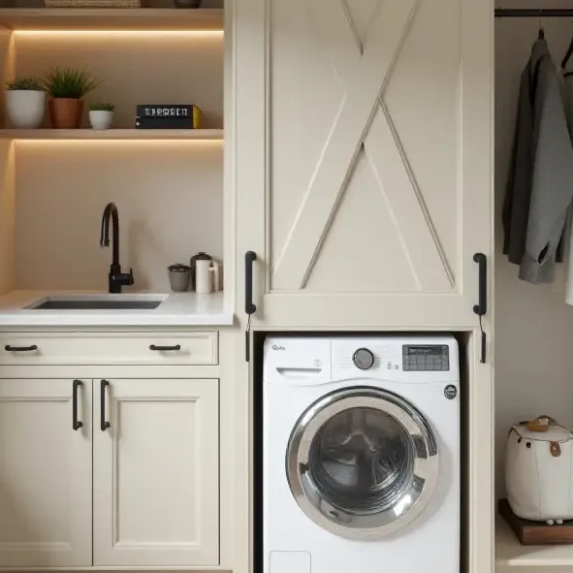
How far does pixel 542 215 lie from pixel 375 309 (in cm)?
65

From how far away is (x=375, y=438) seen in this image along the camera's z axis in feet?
10.3

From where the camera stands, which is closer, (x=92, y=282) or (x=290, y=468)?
(x=290, y=468)

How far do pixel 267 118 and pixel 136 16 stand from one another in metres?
0.68

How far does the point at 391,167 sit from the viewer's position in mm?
3048

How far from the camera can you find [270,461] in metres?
3.10

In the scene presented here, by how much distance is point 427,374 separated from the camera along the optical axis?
3.06 metres

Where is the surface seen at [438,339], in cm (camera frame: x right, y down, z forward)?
(49, 17, 309)

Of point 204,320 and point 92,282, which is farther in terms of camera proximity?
point 92,282

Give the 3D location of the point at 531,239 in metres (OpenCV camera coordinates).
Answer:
(0.83, -0.16, 3.21)

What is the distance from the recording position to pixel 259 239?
3076 mm

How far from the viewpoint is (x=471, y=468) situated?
3.12m

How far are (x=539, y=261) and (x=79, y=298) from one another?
1.68 metres

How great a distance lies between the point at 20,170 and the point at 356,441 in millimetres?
1687

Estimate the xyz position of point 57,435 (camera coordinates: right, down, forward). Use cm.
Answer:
(-74, 48, 316)

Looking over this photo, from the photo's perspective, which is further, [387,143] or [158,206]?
[158,206]

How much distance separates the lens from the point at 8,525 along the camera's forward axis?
318 cm

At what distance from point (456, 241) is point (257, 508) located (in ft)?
3.58

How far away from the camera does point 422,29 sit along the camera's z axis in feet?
9.88

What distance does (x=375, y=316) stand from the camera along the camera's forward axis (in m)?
3.09

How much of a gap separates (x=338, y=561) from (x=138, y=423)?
0.78m
